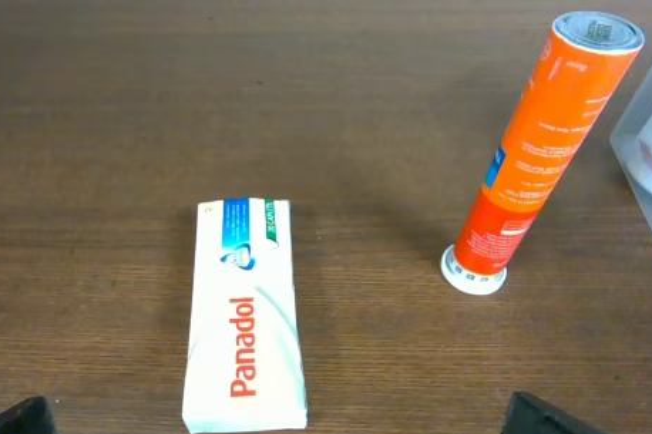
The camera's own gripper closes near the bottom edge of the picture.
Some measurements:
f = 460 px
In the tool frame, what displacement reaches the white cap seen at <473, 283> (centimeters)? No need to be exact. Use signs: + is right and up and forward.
(10, -5, 15)

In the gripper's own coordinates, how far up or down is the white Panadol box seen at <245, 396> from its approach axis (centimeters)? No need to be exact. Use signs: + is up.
-6

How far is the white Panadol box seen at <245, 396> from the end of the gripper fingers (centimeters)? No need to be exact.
10

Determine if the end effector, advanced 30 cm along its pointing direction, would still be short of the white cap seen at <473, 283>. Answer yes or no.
No

